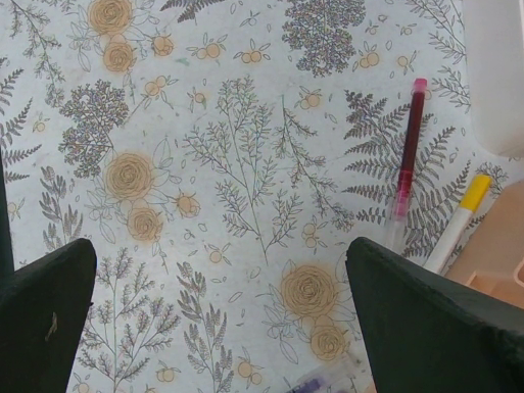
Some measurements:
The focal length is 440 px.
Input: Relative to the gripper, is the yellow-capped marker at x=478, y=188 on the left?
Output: Nope.
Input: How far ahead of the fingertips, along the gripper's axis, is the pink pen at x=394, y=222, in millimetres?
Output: Around 118 millimetres forward.
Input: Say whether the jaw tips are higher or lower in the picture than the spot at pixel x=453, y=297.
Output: The jaw tips are higher in the picture.
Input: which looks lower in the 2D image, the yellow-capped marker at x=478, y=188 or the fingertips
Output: In the 2D image, the fingertips appear lower than the yellow-capped marker at x=478, y=188.
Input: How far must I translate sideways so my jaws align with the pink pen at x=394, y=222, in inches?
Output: 5.2 inches right, roughly.
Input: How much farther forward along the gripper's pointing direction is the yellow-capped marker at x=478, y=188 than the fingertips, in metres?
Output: That'd be 0.135 metres.
